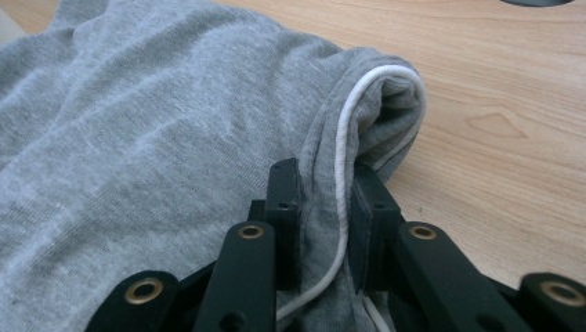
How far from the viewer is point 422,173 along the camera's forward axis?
0.118 m

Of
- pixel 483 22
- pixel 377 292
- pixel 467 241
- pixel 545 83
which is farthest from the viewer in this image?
pixel 483 22

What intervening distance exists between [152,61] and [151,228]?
72 millimetres

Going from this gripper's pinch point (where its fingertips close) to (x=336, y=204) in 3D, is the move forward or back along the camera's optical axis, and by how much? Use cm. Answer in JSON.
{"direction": "back", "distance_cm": 2.9}

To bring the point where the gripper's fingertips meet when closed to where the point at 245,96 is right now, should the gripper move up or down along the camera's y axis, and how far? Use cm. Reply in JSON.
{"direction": "up", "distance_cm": 3.0}

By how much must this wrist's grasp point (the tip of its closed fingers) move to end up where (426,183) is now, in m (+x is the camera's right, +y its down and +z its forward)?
(0.043, 0.000, 0.003)

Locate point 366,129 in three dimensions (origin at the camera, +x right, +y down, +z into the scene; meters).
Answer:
(0.023, -0.011, 0.091)

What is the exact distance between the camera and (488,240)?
10.2cm

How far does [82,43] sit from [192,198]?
0.407 feet

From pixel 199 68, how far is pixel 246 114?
3.2 cm

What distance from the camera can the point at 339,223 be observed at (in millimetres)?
84

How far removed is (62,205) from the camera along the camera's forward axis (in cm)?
9.1

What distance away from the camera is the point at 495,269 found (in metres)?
0.098

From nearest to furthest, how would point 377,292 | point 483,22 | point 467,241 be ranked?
point 377,292 → point 467,241 → point 483,22

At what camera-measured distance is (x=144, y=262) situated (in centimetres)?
8.6

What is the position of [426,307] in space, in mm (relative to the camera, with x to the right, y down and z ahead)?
(23, 24, 50)

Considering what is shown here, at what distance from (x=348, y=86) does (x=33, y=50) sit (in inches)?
6.13

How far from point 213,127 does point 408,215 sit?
77 mm

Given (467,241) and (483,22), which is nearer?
(467,241)

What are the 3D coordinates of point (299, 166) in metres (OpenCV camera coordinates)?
(0.002, 0.000, 0.092)

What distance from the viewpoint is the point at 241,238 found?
0.066m

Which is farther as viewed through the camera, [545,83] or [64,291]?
[545,83]

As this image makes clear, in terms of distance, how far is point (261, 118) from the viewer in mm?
99

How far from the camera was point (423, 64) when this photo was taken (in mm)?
143

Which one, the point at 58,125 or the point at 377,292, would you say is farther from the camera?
the point at 58,125

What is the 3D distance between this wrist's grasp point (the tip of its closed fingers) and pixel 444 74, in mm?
83

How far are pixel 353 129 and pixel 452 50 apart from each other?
0.320 feet
